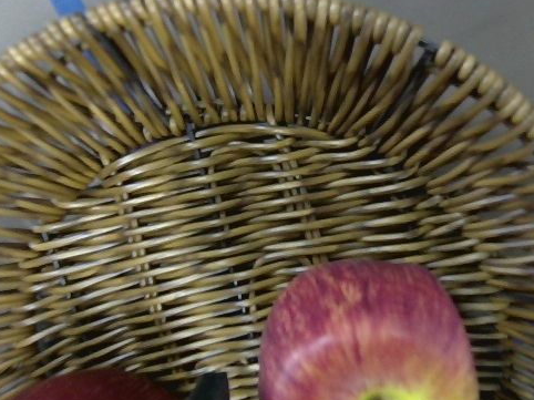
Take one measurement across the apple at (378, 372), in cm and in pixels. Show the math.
Physical span ≈ 5.1 cm
Edge pixels: (259, 372), (475, 372)
Apparent span = 475 − 259 = 216 px
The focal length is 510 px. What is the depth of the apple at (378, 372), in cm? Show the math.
Depth = focal length × physical span / apparent span = 510 × 5.1 / 216 = 12.0 cm
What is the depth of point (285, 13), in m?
0.129
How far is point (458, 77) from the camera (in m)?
0.131
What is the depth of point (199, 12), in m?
0.129
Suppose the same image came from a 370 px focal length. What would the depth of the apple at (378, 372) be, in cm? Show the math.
Depth = focal length × physical span / apparent span = 370 × 5.1 / 216 = 8.7 cm
